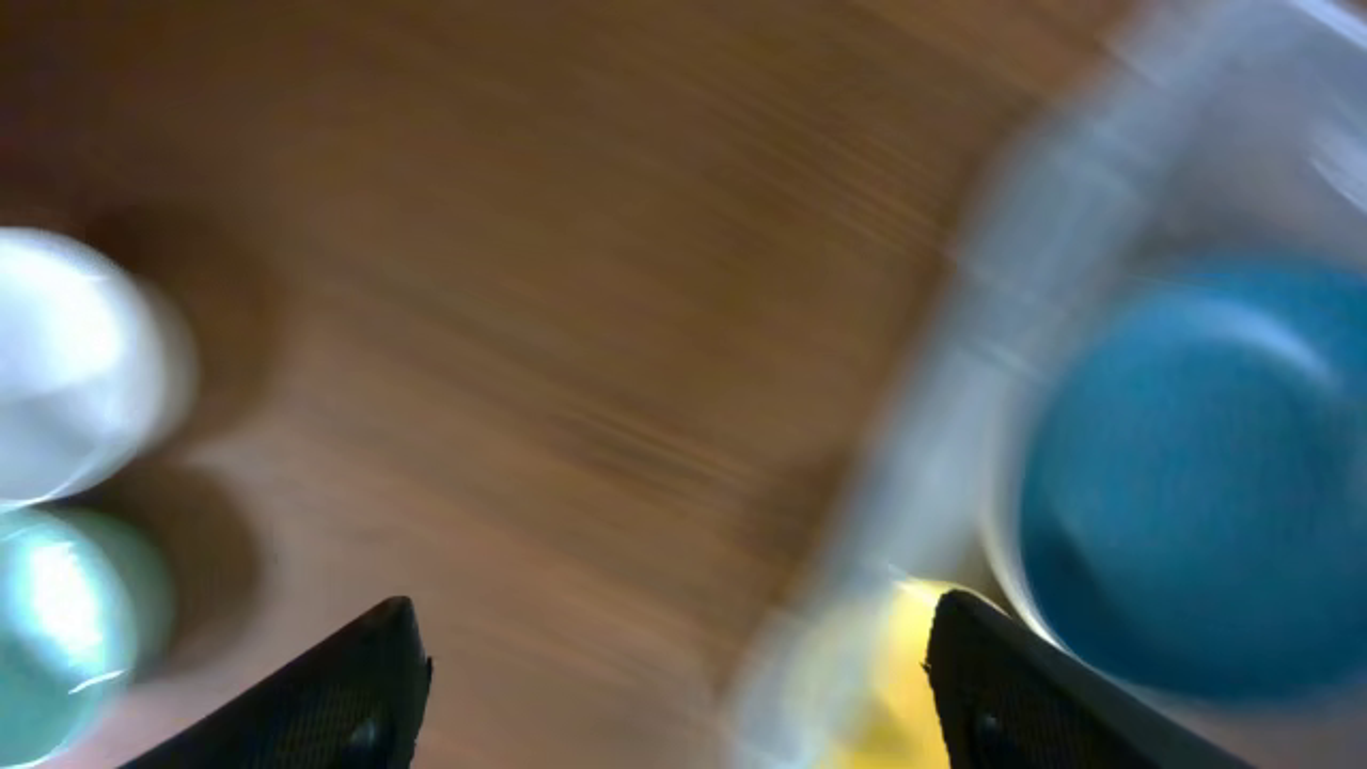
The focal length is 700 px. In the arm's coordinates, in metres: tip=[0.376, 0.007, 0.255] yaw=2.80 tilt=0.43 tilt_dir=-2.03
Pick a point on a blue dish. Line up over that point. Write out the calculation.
Blue dish: pixel (1192, 483)
Spot straight below the gripper: (657, 438)
Offset right in the picture: about 0.271 m
Offset up in the picture: about -0.020 m
Picture right, in the arm's axes = (cos(yaw), sin(yaw)) = (cos(2.80), sin(2.80)) = (-0.942, 0.335)
Picture up, in the arm's axes = (-sin(yaw), cos(yaw)) = (-0.335, -0.942)
Move = offset right * picture right + offset up * picture up = 0.271 * (-0.942, 0.335) + (-0.020) * (-0.335, -0.942) = (-0.249, 0.110) m
New position = tip + move = (0.376, 0.007) + (-0.249, 0.110) = (0.127, 0.117) m
Distance to move = sqrt((-0.249)^2 + 0.110^2) = 0.272 m
Lined up already (within 0.02 m)? 0.272 >= 0.02, so no
